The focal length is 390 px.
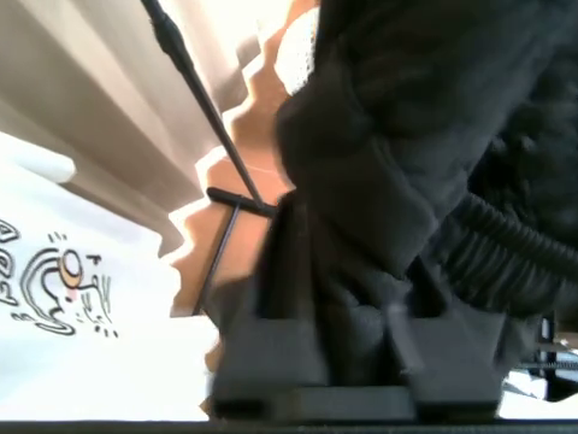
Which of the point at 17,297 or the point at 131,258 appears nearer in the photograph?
the point at 17,297

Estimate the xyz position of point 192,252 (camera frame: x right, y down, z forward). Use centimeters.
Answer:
(-32.7, 12.0, 133.5)

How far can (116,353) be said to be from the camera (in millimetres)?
470

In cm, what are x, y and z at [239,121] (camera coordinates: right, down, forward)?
(-19.2, -37.0, 151.7)

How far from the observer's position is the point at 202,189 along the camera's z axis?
136.5cm

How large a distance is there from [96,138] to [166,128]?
0.744 ft

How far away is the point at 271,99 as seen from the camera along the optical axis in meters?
1.519

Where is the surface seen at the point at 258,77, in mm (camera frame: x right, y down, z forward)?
(-121, -555, 1564)

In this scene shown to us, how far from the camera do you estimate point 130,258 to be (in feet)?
2.438

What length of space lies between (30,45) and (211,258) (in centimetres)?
82.5

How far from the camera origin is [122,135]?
902 millimetres

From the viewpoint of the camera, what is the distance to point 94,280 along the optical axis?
609 mm

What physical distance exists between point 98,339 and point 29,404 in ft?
0.400

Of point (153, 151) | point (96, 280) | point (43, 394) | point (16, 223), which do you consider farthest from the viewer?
point (153, 151)

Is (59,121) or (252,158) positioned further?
(252,158)

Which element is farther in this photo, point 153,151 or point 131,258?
point 153,151

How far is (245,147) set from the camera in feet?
4.811

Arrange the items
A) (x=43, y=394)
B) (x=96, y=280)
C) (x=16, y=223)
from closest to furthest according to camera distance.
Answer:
1. (x=43, y=394)
2. (x=16, y=223)
3. (x=96, y=280)

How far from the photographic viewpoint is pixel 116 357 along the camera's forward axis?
0.468 metres

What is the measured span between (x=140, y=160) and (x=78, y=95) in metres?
0.279

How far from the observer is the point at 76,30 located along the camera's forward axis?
0.670m

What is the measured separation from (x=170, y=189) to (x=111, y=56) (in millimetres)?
503

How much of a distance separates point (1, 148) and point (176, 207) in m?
0.782
